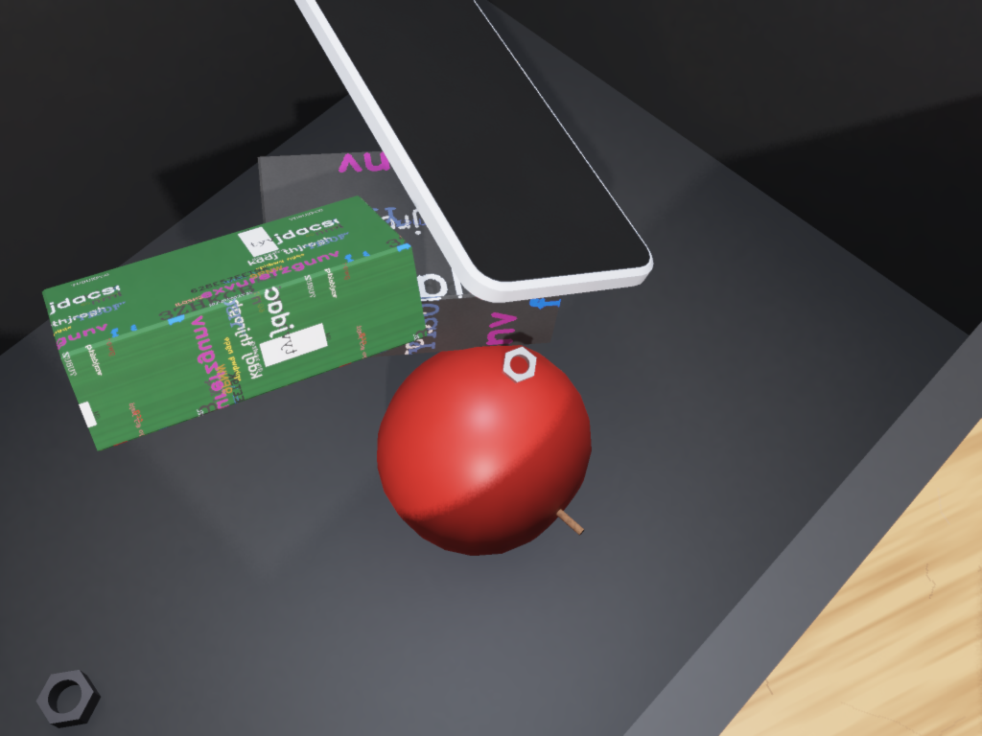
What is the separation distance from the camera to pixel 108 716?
36.7 centimetres

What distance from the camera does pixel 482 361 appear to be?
35.1 cm

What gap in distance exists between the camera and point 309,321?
287mm

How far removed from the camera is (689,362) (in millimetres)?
431

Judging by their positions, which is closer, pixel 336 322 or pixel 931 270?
pixel 336 322

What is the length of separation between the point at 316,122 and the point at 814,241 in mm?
220

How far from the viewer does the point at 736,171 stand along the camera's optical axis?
0.473m

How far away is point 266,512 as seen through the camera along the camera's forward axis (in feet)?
1.317

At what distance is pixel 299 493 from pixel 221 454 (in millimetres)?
34

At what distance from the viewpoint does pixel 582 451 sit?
0.358 metres

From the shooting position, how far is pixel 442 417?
1.121ft

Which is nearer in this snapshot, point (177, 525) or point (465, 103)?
point (465, 103)

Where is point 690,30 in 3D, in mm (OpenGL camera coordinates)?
(79, 133, -436)

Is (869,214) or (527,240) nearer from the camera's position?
(527,240)

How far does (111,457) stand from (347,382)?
0.300 ft

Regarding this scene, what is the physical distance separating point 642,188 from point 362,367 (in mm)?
143

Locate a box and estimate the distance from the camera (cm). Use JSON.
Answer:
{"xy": [234, 318], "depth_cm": 27.7}

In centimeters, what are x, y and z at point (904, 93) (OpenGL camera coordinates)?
(14.2, 9.4, -38.0)
